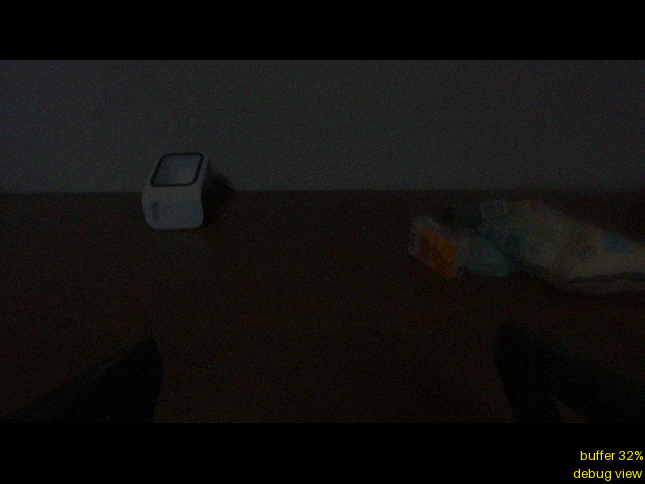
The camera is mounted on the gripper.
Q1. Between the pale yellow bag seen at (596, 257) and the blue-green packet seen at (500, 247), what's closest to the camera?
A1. the pale yellow bag

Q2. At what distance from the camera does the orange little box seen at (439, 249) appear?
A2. 36.8 cm

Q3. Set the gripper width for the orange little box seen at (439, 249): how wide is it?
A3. 5.2 cm

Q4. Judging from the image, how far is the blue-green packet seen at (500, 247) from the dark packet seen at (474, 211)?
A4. 5.2 cm

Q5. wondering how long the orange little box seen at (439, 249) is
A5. 7.4 cm

